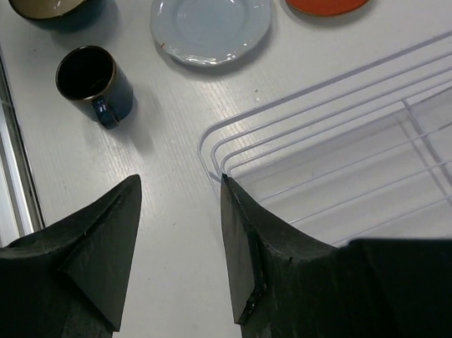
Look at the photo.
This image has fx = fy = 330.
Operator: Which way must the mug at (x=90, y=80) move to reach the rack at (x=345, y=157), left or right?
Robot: Right
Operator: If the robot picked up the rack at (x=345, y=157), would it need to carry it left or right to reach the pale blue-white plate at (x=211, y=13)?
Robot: Left
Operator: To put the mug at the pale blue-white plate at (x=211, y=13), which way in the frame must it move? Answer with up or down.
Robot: Up
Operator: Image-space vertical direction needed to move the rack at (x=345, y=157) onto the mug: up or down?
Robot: Up
